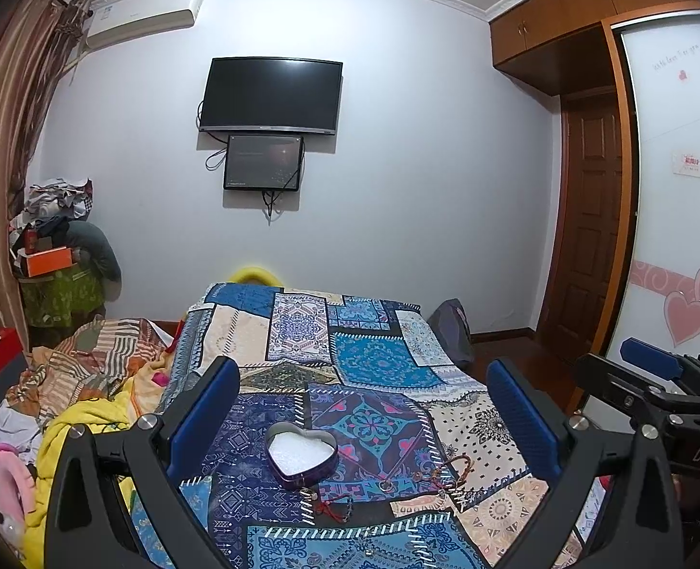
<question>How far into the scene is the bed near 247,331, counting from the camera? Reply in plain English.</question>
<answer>29.9 inches, roughly.</answer>
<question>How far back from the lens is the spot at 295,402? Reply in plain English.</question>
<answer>About 17.8 inches.</answer>
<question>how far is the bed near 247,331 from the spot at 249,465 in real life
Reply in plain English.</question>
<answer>About 18.5 inches.</answer>
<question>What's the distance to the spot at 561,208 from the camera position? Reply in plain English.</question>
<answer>The camera is 68.4 inches from the spot at 561,208.</answer>
